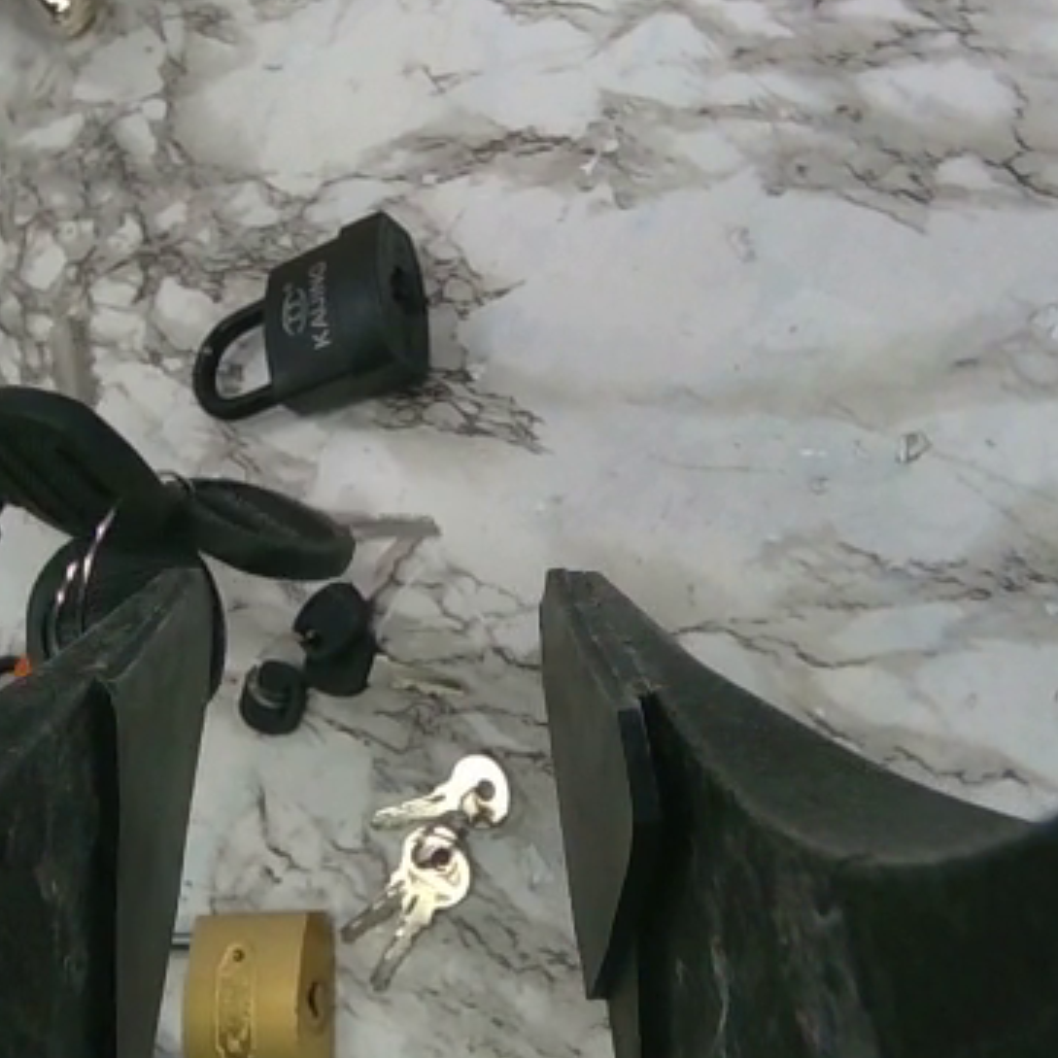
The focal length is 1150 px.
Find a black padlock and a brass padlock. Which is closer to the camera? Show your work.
Black padlock: pixel (322, 316), depth ≈ 36.4 cm
Brass padlock: pixel (255, 1006), depth ≈ 30.4 cm
Compare the depths: 30.4 < 36.4
Closer to the camera: brass padlock
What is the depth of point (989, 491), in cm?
27.7
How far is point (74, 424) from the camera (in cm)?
14.7
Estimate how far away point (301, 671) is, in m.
0.350
